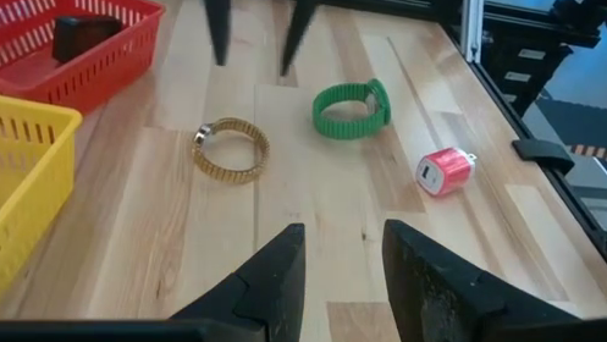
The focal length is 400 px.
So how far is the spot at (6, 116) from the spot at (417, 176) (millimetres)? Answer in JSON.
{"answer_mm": 286}
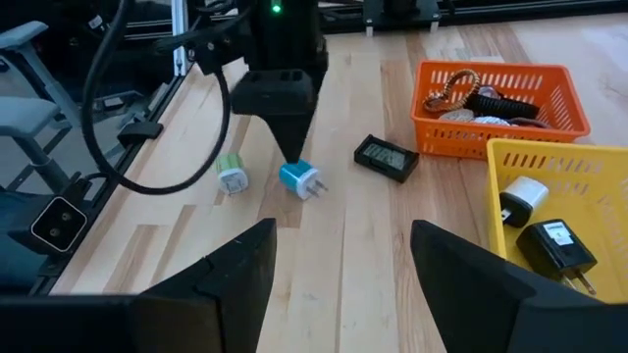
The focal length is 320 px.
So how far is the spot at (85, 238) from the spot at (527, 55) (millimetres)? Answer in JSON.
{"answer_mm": 615}
